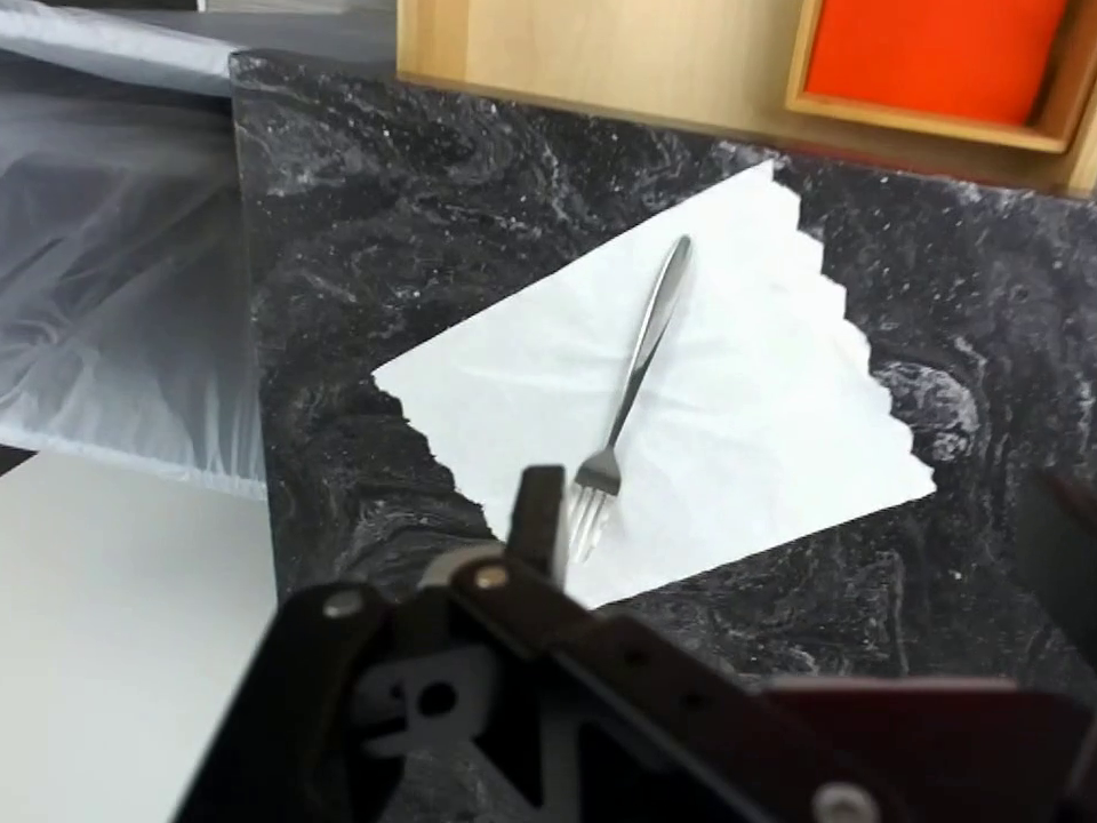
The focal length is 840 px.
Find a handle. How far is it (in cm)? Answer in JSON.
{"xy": [671, 276], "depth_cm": 41.3}
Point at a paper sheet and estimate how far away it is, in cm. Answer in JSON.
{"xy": [762, 447], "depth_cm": 44.8}
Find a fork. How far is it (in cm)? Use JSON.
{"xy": [600, 481], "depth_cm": 46.4}
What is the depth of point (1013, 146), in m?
0.466
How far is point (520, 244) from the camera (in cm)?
42.0
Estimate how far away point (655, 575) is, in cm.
49.8
